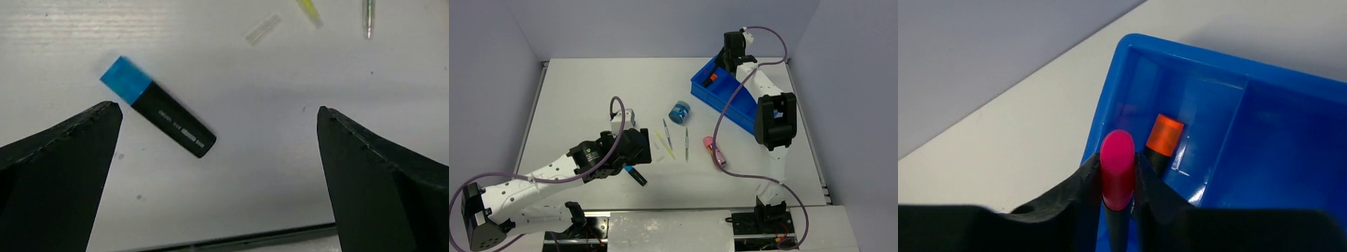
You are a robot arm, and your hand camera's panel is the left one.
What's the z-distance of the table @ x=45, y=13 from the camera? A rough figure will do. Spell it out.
Twenty-nine centimetres
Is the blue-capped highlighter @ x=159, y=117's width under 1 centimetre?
No
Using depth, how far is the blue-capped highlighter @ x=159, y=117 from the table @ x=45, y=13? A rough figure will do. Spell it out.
Twelve centimetres
